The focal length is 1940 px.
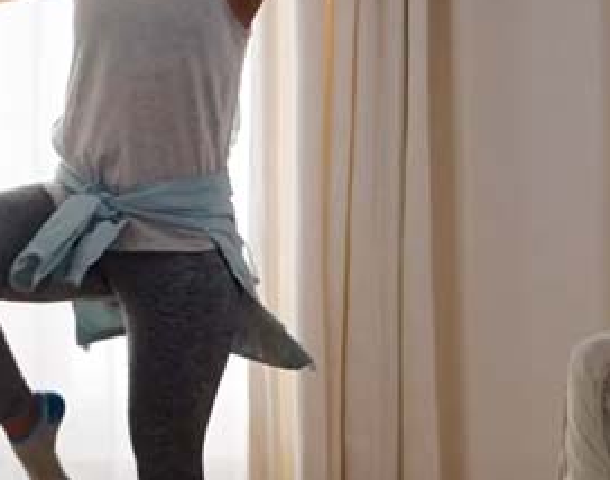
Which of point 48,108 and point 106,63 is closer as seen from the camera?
point 106,63

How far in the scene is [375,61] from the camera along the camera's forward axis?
158 inches

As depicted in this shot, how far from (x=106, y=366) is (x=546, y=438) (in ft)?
3.18

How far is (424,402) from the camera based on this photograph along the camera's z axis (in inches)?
159

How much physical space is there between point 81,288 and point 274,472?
1.01 metres

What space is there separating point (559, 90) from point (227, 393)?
0.97m

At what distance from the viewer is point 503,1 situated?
4.21 metres

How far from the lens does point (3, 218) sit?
2994 millimetres

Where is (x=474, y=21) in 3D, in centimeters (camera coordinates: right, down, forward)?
(36, -47, 420)

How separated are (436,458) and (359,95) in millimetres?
765

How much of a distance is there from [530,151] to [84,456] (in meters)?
1.16

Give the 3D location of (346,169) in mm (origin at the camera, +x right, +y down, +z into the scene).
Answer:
(84, -144, 3985)

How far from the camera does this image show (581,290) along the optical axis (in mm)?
4239

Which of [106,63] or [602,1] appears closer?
[106,63]

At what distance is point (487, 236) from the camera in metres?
4.21

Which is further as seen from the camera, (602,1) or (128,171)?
(602,1)

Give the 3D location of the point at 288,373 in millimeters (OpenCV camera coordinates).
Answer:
(-35, 275, 4000)

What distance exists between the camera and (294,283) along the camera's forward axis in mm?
3976

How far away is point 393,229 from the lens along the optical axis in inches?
159

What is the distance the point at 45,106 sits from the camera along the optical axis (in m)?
3.96

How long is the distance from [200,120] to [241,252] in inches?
9.6
